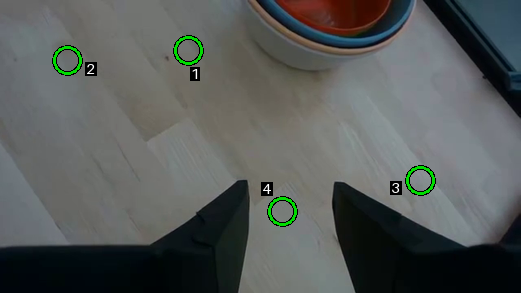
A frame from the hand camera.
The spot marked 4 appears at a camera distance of 234 mm.
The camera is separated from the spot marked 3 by 278 mm.
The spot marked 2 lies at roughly 226 mm from the camera.
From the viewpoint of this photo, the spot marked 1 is 254 mm away.
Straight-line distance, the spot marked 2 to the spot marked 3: 358 mm.
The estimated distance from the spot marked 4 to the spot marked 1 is 176 mm.
